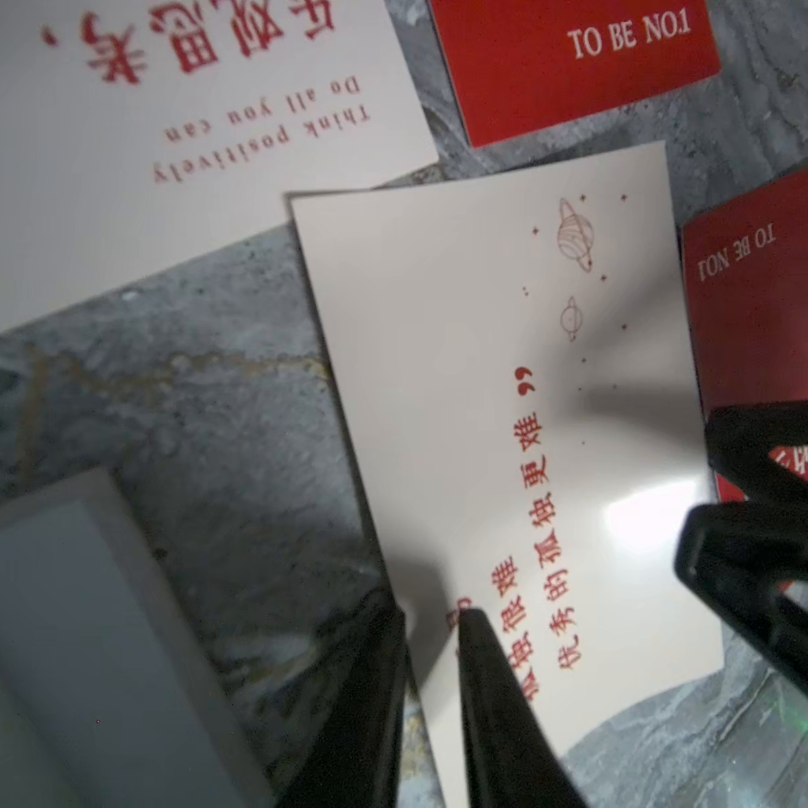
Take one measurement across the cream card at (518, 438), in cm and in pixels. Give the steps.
Actual span ≈ 14.0 cm
Opposite edges: (479, 179), (566, 749)
Span in pixels = √((566 − 479)² + (749 − 179)²) = 577 px
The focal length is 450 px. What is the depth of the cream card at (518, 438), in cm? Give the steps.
Distance from the camera = focal length × actual span ÷ span in pixels = 450 × 14.0 ÷ 577 = 10.9 cm
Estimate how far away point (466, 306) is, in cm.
10.0
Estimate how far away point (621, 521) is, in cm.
12.9
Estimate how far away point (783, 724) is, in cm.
18.2
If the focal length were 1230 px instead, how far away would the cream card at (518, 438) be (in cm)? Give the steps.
Distance from the camera = focal length × actual span ÷ span in pixels = 1230 × 14.0 ÷ 577 = 29.8 cm
